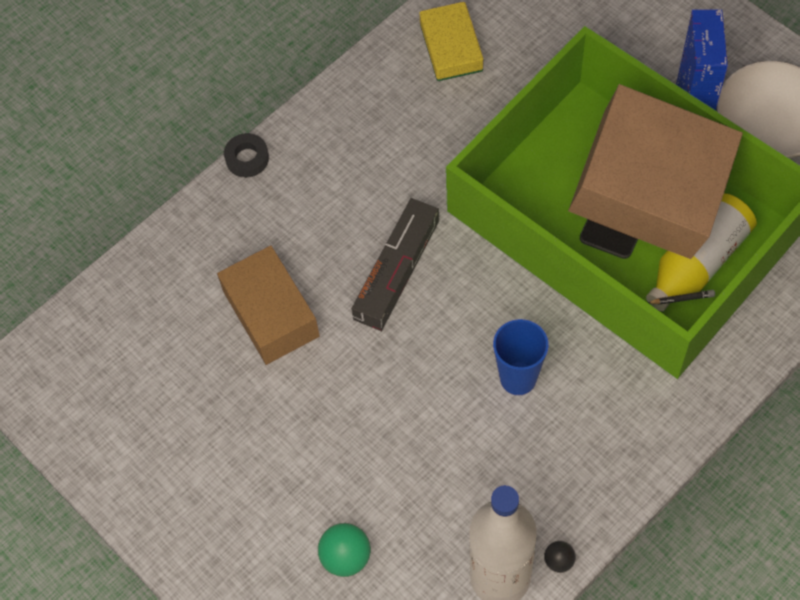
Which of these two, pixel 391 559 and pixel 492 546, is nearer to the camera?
pixel 492 546

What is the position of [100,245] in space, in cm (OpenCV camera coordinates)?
(-56.6, -10.3, 277.9)

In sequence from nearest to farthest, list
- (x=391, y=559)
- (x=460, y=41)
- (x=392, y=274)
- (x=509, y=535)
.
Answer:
1. (x=509, y=535)
2. (x=391, y=559)
3. (x=392, y=274)
4. (x=460, y=41)

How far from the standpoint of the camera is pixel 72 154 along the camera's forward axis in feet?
9.425

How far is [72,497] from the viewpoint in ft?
6.264

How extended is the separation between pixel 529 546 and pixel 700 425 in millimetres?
375

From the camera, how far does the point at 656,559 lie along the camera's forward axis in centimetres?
246.4

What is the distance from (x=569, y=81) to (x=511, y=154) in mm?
136

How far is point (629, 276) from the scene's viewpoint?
2.012 meters

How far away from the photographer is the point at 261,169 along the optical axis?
83.07 inches

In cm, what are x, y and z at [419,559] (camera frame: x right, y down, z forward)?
(2.5, 32.7, 185.2)

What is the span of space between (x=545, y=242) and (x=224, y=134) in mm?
1124

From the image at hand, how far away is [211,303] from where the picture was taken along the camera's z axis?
2.026m

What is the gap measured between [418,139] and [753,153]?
0.474 metres

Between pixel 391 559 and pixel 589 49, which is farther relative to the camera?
pixel 589 49

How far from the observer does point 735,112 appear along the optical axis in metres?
2.115

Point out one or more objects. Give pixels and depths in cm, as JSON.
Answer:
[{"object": "box", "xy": [268, 305], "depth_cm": 195.4}, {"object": "sponge", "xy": [451, 41], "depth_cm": 216.3}]

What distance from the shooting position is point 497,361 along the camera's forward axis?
6.125ft
